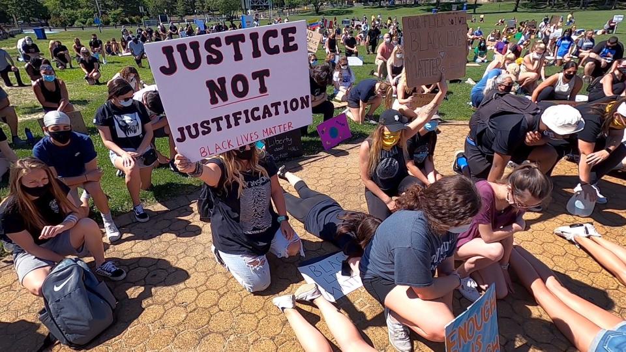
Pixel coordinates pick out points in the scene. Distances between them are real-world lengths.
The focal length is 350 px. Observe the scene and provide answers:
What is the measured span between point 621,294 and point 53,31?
200 ft

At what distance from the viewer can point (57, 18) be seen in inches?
2322

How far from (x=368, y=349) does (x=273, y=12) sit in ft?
249

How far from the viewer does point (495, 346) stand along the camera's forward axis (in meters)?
2.52

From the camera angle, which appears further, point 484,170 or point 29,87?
point 29,87

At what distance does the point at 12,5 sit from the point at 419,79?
2966 inches

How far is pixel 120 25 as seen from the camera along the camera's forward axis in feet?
186

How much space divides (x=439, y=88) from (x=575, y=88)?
588cm

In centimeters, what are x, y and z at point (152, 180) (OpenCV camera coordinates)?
(-261, 7, 569)

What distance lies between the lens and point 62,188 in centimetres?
335

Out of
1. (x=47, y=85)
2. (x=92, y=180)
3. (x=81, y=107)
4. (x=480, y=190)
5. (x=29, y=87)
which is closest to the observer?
(x=480, y=190)

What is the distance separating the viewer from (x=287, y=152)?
641cm

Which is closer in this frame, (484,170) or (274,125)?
(274,125)

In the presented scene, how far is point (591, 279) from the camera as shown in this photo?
3.51 m

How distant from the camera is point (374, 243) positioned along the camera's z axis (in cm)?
279

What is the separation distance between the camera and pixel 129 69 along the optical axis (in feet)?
21.2

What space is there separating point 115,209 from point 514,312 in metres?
4.91

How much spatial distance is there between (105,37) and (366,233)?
40.6 meters

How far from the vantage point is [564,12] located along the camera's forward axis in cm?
4138

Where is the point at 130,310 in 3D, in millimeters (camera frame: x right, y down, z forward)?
(-1709, 1258, 3273)

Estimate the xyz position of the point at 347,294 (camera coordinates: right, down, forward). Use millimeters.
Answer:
(334, 1153, 3414)

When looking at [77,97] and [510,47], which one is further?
[510,47]

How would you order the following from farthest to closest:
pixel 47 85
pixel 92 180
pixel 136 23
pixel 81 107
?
pixel 136 23 → pixel 81 107 → pixel 47 85 → pixel 92 180
